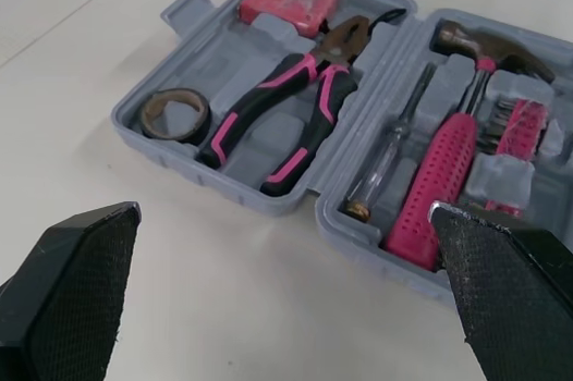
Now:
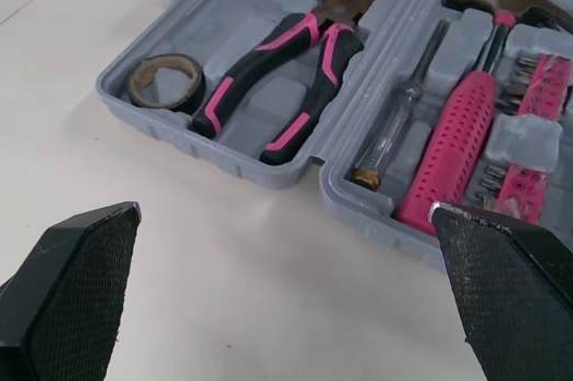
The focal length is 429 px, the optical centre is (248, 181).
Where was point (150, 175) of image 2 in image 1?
[159, 202]
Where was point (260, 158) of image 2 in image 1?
[261, 189]
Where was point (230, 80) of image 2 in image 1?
[235, 115]
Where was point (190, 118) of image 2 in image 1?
[197, 149]
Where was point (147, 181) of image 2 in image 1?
[156, 207]
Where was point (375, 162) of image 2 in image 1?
[365, 195]
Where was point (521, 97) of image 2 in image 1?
[499, 138]
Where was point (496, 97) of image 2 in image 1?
[477, 137]
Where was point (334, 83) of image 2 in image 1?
[330, 120]
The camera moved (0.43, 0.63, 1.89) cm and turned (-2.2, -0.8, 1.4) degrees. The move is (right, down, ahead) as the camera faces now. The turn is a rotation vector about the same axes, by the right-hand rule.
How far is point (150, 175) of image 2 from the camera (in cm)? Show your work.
Match in image 1: (159, 202)
Lens distortion: small
With the camera's turn undone = (159, 202) rotated by (2.2, 0.8, -1.4) degrees = (166, 188)
Parallax in x = 166 - 150 = 16 px
Pixels from centre = 166 - 248 = -82 px
Depth = (focal length * move right - pixels from centre * move ahead) / parallax = (429 * 0.43 - (-82) * 1.89) / 16 = (184.47 - (-154.98)) / 16 = 339.45 / 16 = 21.2 cm
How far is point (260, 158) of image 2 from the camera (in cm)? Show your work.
Match in image 1: (261, 189)
Lens distortion: small
With the camera's turn undone = (261, 189) rotated by (2.2, 0.8, -1.4) degrees = (267, 172)
Parallax in y = 172 - 158 = 14 px
Pixels from centre = 172 - 181 = -9 px
Depth = (focal length * move down - pixels from centre * move ahead) / parallax = (429 * 0.63 - (-9) * 1.89) / 14 = (270.27 - (-17.01)) / 14 = 287.28 / 14 = 20.5 cm
